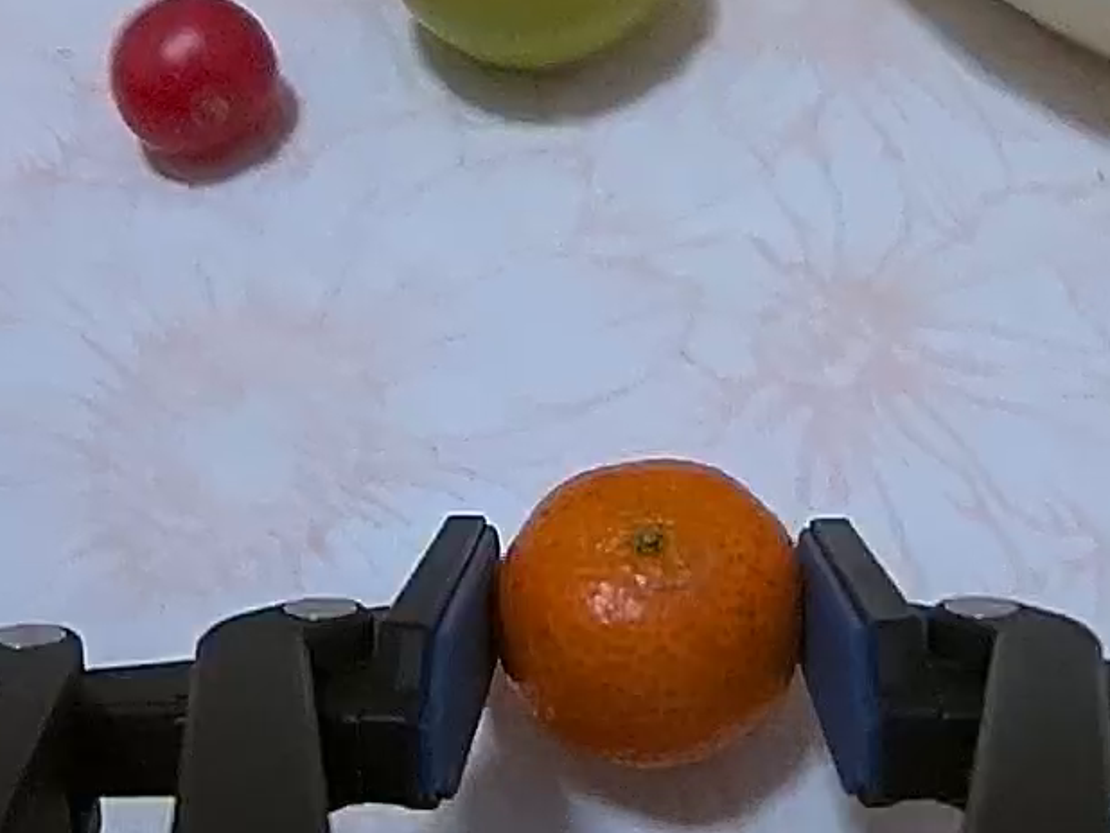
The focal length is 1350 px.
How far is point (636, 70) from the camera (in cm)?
24.5
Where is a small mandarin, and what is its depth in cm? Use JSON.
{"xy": [649, 611], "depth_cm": 12.6}
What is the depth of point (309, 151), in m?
0.235
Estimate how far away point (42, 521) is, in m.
0.187
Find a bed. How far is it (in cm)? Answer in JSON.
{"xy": [981, 279], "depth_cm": 21.2}
